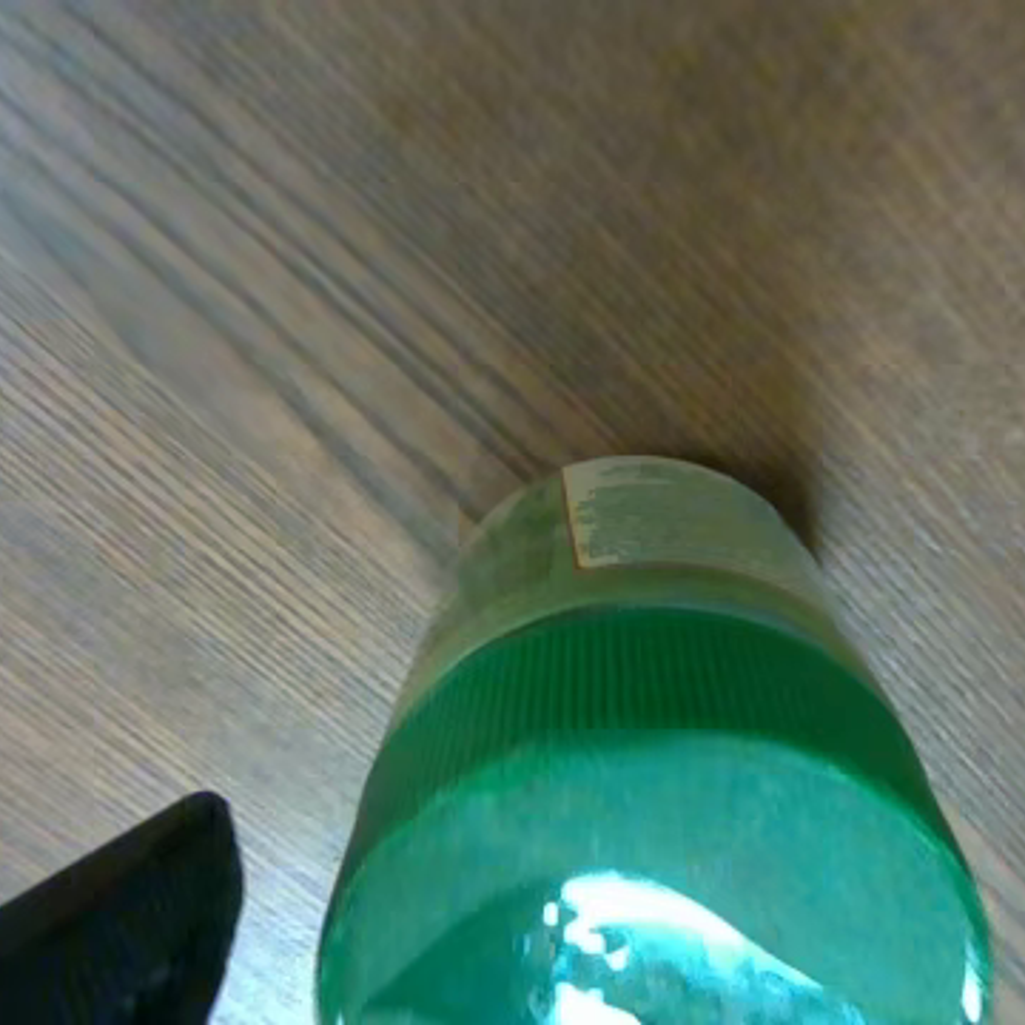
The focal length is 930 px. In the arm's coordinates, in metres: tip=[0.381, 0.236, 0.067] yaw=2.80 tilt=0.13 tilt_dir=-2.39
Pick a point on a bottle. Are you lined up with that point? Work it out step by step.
Bottle: at (656, 849)
Where the gripper would land: (630, 849)
Offset right in the picture ≈ 0.001 m
Offset up in the picture ≈ 0.012 m
Picture right, in the arm's axes = (cos(yaw), sin(yaw)) = (cos(2.80), sin(2.80)) = (-0.942, 0.335)
Picture up, in the arm's axes = (-sin(yaw), cos(yaw)) = (-0.335, -0.942)
Move = offset right × picture right + offset up × picture up = 0.001 × (-0.942, 0.335) + 0.012 × (-0.335, -0.942) = (-0.005, -0.011) m
New position = tip + move = (0.381, 0.236) + (-0.005, -0.011) = (0.376, 0.225) m
Distance to move = √((-0.005)² + (-0.011)²) = 0.012 m
Lined up (within 0.02 m)? 0.012 < 0.02, so yes
